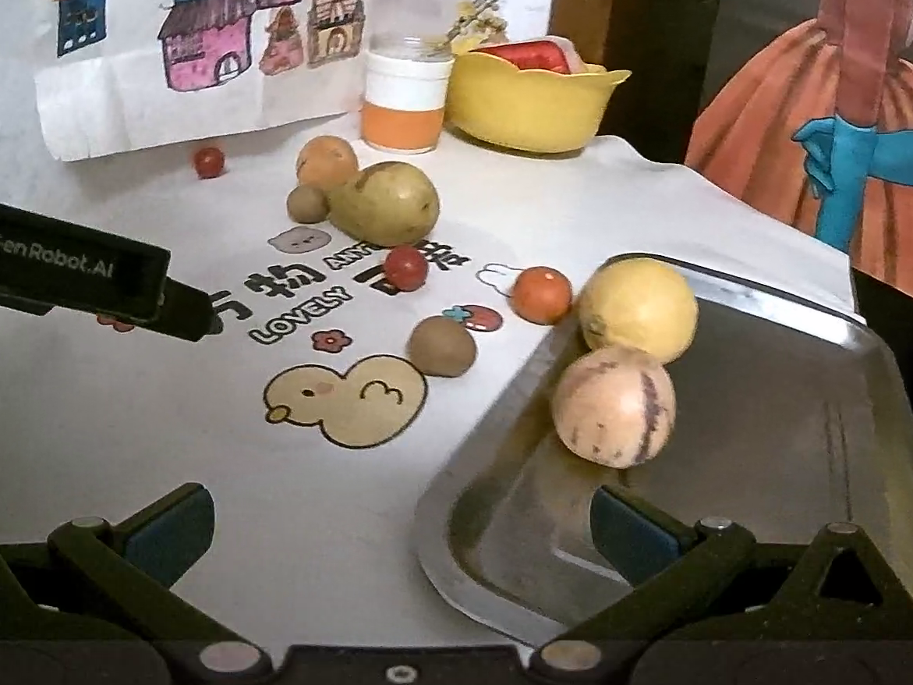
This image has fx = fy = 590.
Swinging the camera left or right: which one points it more away from the egg-shaped tan melon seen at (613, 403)? -> left
Dragging the mouse pointer from the egg-shaped tan melon to the brown round fruit seen at (440, 343) in this image, which way would it move, right or left? -> left
To set a cup down right next to the tray seen at (795, 435), which side of the image should it go on, left or right? -> right
To bring the camera into contact with one of the egg-shaped tan melon or the pear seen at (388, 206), which needs more travel? -> the pear
